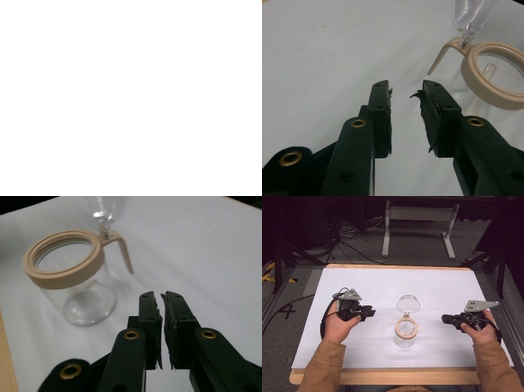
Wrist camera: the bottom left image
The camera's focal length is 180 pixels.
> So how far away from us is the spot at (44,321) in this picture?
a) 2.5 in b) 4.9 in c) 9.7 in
c
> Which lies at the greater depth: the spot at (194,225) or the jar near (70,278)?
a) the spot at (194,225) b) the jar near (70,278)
a
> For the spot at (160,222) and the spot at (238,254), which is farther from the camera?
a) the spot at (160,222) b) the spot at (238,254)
a
